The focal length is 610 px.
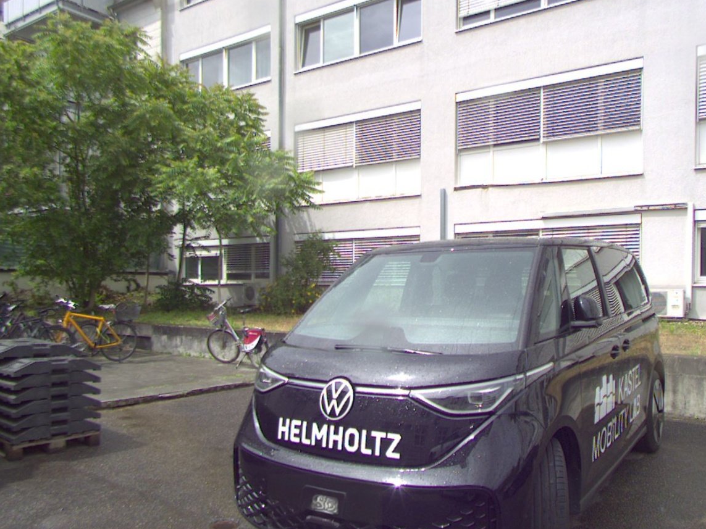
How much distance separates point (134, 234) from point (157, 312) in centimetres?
194

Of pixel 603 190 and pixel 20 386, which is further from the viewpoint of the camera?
pixel 603 190

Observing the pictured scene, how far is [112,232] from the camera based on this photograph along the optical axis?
1570 cm

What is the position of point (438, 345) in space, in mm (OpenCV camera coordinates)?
(459, 418, 3262)

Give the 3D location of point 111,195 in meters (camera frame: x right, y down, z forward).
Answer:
(-5.59, -1.53, 14.55)

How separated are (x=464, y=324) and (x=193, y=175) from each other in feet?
31.6

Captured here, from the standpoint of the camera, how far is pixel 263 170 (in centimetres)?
1421

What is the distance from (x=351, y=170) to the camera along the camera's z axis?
55.6 feet

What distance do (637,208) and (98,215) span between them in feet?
38.6

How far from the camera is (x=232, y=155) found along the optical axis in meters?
14.0

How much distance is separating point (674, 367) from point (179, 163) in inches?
386

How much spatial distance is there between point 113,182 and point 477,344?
41.5ft

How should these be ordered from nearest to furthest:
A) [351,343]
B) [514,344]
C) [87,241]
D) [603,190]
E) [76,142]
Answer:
[514,344] → [351,343] → [603,190] → [76,142] → [87,241]

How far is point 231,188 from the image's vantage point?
46.2ft

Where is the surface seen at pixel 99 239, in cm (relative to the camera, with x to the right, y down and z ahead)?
(-619, -57, 1534)

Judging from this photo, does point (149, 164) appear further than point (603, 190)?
Yes

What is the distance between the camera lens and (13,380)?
219 inches

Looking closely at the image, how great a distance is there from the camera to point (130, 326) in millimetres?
11502

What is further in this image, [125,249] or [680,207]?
[125,249]

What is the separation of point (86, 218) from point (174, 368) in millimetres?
6511

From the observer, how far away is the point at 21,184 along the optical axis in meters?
12.6

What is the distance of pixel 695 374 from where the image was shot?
6.85 meters

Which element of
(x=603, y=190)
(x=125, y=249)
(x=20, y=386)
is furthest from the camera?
(x=125, y=249)
